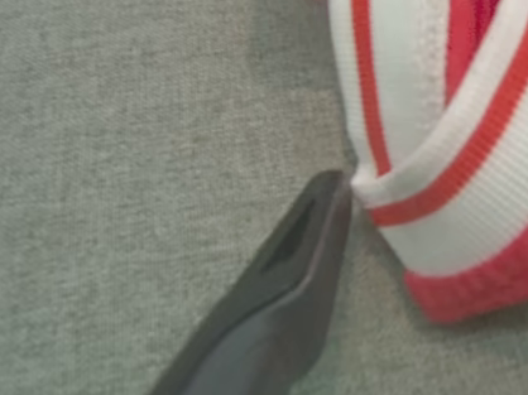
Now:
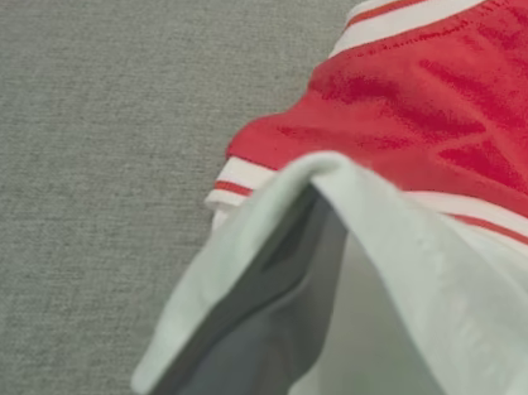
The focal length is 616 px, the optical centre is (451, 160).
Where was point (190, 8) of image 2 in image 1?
out of view
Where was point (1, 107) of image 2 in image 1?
out of view
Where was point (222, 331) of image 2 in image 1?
on the gripper
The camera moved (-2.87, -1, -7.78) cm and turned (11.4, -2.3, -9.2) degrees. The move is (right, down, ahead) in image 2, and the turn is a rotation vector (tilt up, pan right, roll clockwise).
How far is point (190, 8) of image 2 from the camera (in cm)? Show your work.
Same point in image 1: out of view, so can't triangulate
Estimated depth ≈ 27.7 cm
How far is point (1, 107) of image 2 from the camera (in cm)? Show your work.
Same point in image 1: out of view, so can't triangulate
Estimated depth ≈ 21.4 cm
